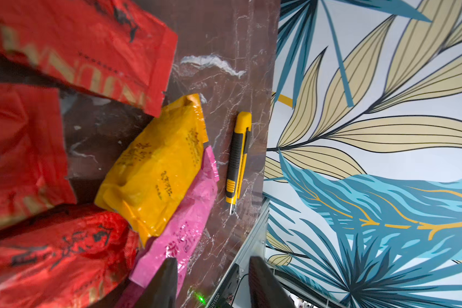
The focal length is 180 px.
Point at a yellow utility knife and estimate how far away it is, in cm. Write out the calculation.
Position in the image: (241, 136)
Edges: (229, 203), (245, 112)
Size in the image = √((245 - 229)² + (203 - 112)²) = 92 px
Actual size ≈ 13.4 cm
Distance = focal length × actual size / size in the image = 180 × 13.4 / 92 = 26.2 cm
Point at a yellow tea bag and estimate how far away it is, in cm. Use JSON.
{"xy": [146, 183], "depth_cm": 11.3}
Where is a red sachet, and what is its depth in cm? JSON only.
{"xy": [93, 41], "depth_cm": 8.5}
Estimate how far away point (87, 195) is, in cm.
12.3
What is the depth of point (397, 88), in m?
0.311
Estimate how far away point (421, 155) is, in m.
0.326
